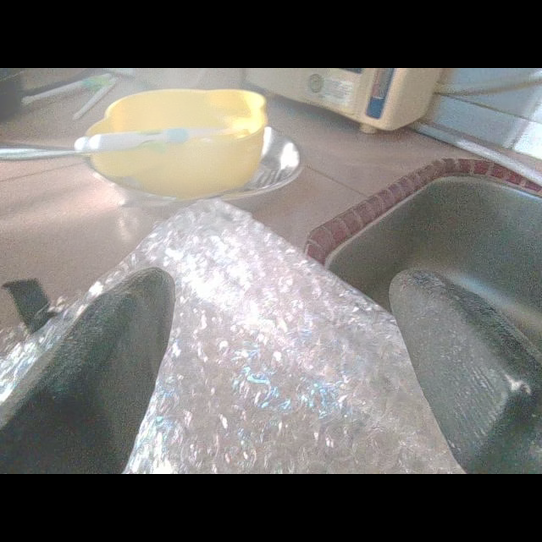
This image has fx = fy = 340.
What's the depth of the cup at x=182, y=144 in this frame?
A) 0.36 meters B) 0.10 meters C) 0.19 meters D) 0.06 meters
C)
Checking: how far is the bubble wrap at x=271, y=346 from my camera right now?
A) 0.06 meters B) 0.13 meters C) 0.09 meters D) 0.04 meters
B)
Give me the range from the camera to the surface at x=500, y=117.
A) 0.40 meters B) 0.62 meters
A)
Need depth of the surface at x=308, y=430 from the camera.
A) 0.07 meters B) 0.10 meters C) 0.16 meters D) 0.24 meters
B)
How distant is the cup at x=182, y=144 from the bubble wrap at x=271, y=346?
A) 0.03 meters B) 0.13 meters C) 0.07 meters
B)
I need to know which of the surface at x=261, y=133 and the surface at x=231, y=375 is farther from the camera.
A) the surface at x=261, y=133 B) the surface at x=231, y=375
A)
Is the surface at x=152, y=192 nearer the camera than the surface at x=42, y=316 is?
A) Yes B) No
B)
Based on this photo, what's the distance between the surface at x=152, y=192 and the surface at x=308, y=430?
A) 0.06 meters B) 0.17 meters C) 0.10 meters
B)
